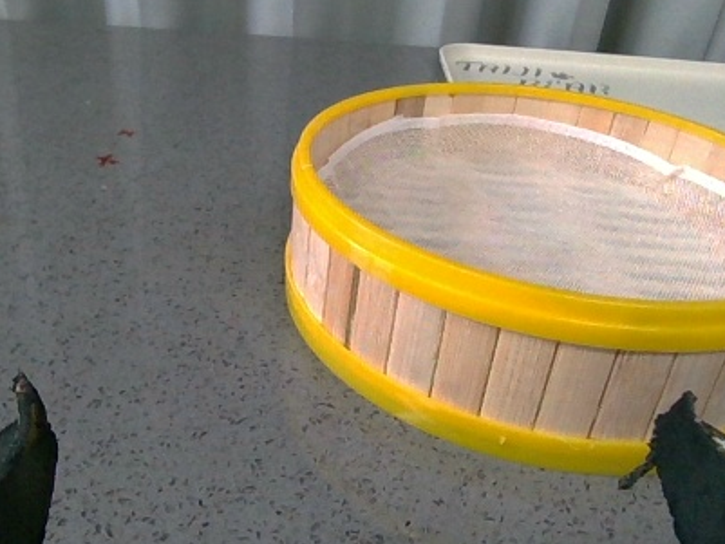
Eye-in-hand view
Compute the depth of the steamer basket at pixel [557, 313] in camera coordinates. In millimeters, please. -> 221 mm.
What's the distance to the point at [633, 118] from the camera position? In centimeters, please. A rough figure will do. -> 39 cm.
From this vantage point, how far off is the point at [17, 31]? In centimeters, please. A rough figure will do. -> 70 cm.
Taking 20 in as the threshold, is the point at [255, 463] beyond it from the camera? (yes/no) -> No.
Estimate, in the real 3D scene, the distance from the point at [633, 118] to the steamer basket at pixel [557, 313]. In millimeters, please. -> 208 mm.
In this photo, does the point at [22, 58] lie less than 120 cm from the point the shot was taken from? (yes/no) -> Yes.
